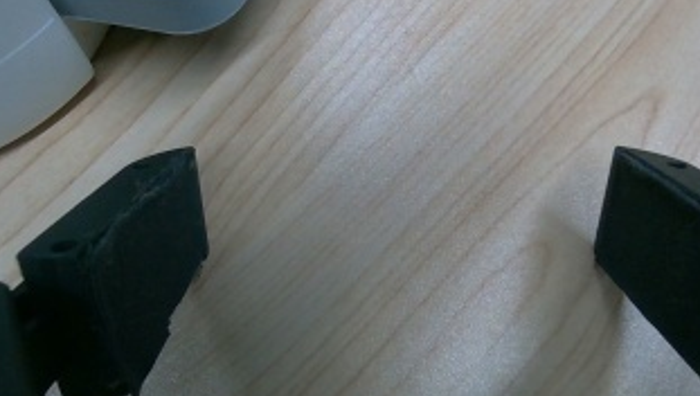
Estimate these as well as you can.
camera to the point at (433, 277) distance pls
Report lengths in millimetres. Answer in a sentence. From where the picture was taken, the point at (433, 277) is about 99 millimetres away.
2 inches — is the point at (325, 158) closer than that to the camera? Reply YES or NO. NO
